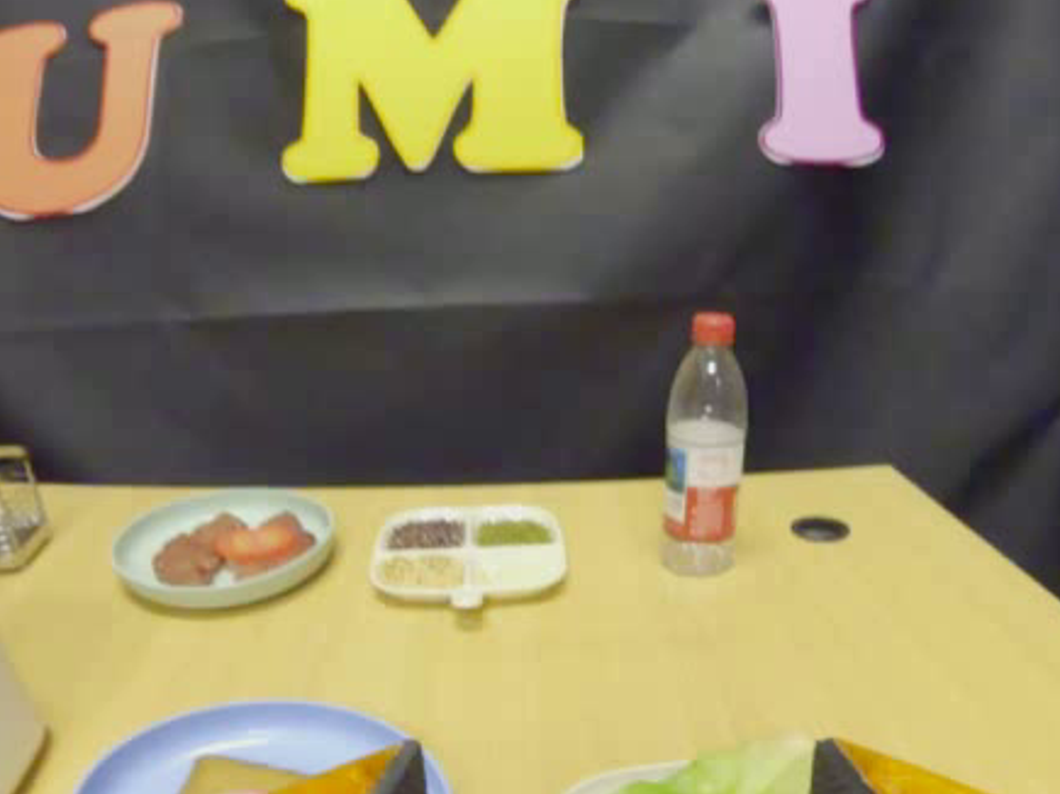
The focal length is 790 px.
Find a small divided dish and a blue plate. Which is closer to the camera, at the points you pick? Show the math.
Small divided dish: pixel (469, 556), depth ≈ 61.9 cm
Blue plate: pixel (132, 780), depth ≈ 30.8 cm
Compare the depths: 30.8 < 61.9
Answer: blue plate
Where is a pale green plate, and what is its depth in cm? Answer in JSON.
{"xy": [225, 549], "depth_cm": 58.4}
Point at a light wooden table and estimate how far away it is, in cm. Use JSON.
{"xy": [644, 658], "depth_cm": 51.1}
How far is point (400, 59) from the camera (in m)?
0.791
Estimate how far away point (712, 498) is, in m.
0.614
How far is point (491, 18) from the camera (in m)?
0.796
